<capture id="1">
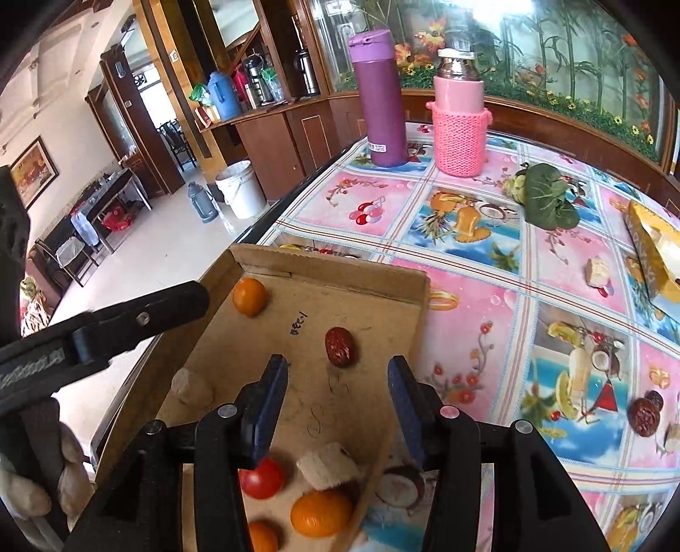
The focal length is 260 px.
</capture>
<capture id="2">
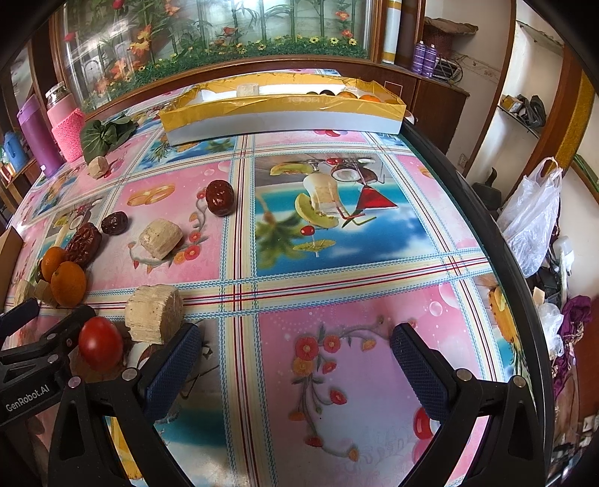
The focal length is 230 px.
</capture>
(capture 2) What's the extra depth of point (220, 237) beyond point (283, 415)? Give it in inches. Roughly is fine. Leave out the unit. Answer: 2
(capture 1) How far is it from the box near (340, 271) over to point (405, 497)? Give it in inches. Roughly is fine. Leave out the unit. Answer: 7
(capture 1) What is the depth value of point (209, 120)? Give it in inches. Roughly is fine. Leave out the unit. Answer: 55
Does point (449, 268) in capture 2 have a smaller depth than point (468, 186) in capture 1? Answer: yep
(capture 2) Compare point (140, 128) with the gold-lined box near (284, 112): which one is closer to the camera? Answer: gold-lined box near (284, 112)
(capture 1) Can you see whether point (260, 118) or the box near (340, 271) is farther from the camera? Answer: point (260, 118)
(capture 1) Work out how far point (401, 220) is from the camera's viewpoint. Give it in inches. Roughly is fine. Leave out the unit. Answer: 11
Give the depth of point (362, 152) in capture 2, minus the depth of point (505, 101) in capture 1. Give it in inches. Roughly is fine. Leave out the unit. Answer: -19
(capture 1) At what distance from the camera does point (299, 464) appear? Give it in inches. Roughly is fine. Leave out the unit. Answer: 5
